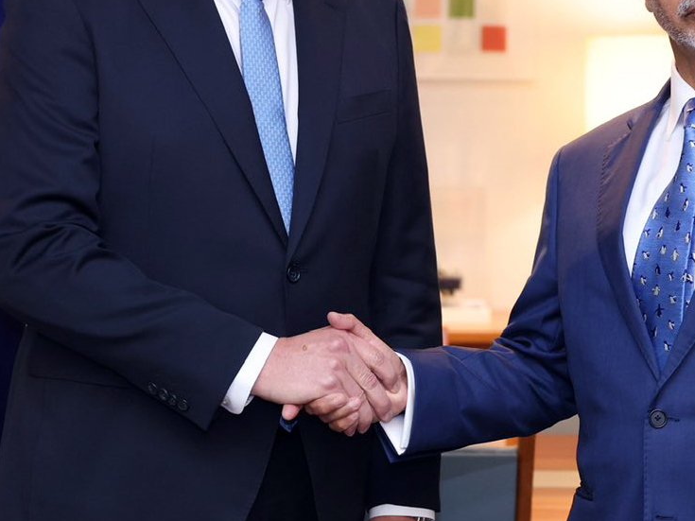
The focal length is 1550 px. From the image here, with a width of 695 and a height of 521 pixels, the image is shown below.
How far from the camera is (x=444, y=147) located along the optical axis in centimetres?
525

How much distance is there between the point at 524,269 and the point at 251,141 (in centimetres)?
360

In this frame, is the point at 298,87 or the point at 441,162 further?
the point at 441,162

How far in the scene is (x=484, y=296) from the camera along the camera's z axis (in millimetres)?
5291

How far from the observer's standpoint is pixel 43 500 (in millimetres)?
1816

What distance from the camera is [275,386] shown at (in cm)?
176

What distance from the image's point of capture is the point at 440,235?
5302 millimetres

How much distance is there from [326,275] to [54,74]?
1.30 ft

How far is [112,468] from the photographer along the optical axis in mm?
1814

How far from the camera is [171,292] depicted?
5.75 feet

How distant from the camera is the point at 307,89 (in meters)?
1.88

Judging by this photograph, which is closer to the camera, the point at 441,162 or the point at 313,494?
the point at 313,494

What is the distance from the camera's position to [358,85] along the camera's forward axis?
1.92 meters

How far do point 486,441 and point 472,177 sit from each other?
3.35 meters

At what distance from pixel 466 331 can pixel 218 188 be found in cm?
267

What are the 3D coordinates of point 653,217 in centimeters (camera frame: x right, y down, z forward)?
(35, -5, 175)

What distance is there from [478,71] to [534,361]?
131 inches

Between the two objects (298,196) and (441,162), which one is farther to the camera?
(441,162)

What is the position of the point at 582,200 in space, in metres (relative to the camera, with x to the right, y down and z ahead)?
(0.28, -0.07, 1.85)

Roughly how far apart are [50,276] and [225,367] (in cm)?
22

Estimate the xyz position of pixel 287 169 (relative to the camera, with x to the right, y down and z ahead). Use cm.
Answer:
(-7, -11, 187)
